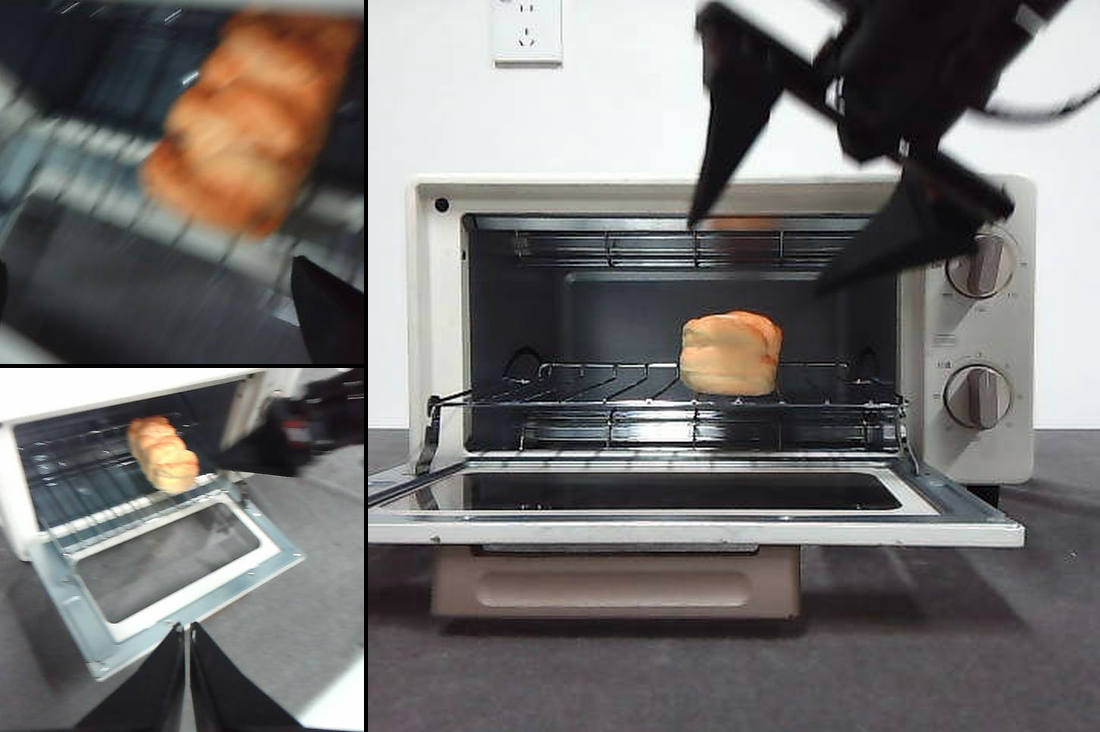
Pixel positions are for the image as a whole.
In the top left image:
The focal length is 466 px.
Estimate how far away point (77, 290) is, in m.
0.30
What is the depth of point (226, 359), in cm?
24.9
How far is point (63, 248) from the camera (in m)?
0.32
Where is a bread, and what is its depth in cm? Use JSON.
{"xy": [254, 122], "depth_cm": 16.2}
